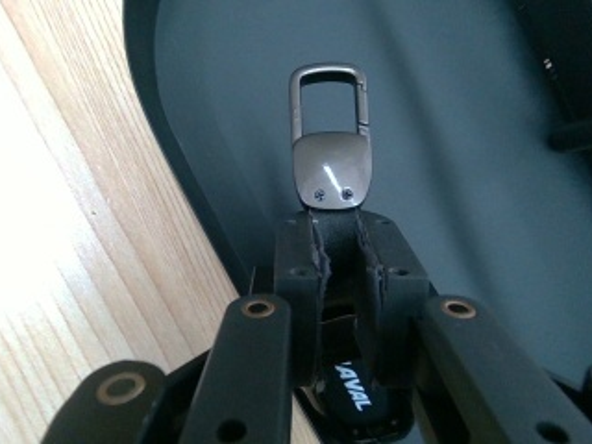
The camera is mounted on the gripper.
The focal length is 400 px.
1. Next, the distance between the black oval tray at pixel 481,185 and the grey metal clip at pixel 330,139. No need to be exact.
9 centimetres
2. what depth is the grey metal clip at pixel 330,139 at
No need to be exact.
10 centimetres
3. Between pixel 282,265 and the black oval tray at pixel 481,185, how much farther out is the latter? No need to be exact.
9 centimetres
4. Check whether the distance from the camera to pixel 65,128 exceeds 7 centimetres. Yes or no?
yes
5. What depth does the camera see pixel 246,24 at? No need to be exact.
16 centimetres
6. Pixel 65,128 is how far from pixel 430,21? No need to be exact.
15 centimetres
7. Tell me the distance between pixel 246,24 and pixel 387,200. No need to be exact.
9 centimetres
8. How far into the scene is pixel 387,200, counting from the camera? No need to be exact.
16 centimetres
